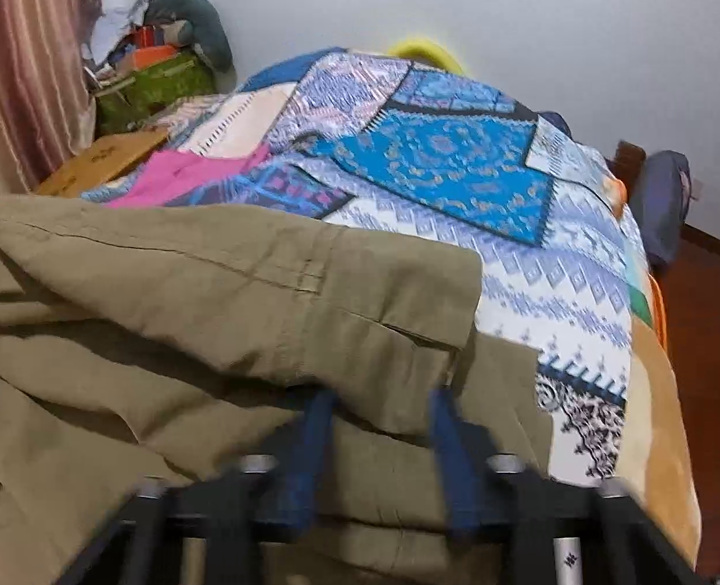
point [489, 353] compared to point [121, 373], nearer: point [121, 373]
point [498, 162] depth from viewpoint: 34.9cm
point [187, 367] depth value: 13.4cm
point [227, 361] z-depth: 11.8cm
